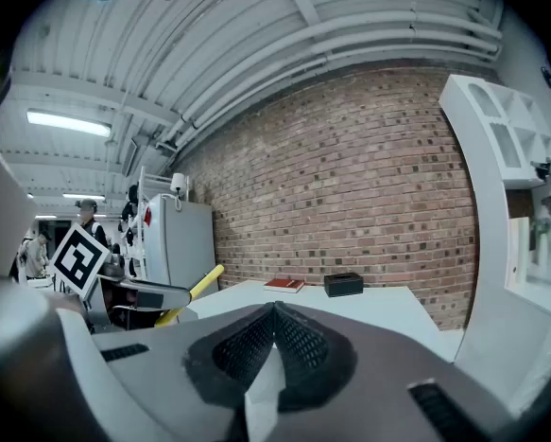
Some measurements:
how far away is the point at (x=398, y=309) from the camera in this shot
That's 421mm.
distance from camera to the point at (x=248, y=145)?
Approximately 1267mm.
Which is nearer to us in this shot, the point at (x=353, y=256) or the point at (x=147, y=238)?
The point at (x=353, y=256) is closest.
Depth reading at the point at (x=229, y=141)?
About 1408mm.
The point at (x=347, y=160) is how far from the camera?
Close to 849mm.
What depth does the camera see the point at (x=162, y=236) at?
904mm.
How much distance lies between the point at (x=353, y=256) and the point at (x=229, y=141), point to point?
Looks like 1576mm.
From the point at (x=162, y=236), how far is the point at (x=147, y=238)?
About 315mm apart.
